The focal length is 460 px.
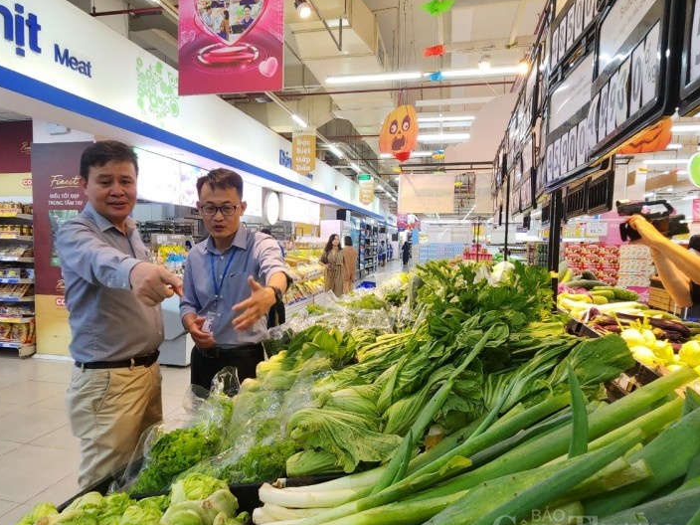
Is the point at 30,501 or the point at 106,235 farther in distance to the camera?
the point at 30,501

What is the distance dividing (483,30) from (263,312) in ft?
24.5

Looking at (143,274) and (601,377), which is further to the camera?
(143,274)

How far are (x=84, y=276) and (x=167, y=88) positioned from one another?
624cm

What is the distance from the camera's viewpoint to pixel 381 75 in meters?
6.86

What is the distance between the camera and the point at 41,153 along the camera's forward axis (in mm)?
6585

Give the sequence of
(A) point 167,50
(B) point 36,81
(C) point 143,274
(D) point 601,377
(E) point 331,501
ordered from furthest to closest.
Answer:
1. (A) point 167,50
2. (B) point 36,81
3. (C) point 143,274
4. (D) point 601,377
5. (E) point 331,501

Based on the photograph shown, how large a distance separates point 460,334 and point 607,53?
3.55ft

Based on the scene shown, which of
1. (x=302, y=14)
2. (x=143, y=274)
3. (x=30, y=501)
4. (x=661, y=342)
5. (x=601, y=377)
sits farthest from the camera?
(x=302, y=14)

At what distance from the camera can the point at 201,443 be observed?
1.33m

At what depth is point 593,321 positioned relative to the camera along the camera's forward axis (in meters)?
2.66

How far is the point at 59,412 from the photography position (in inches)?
179

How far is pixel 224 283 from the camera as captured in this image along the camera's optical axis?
2555mm

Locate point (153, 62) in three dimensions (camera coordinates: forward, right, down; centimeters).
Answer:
(680, -293, -298)

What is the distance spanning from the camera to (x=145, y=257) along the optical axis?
239 centimetres

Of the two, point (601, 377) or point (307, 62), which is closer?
point (601, 377)

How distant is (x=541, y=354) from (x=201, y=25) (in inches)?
158

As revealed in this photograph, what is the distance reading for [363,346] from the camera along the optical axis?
2220mm

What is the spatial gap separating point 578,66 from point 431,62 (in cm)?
973

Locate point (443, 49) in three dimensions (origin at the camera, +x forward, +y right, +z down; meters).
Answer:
(5.96, 1.19, -2.72)

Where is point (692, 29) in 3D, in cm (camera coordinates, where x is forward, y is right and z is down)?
(98, 71, -48)

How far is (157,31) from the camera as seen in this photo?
336 inches

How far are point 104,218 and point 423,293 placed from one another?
1677mm
